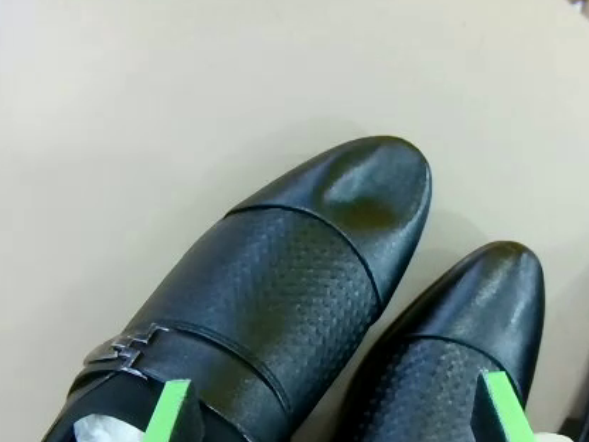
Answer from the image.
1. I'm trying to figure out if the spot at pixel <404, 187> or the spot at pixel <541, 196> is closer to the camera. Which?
the spot at pixel <404, 187>
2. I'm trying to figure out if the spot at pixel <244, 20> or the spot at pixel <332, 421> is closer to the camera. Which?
the spot at pixel <332, 421>
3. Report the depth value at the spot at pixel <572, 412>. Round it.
approx. 26 cm
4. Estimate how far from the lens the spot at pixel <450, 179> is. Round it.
approx. 28 cm
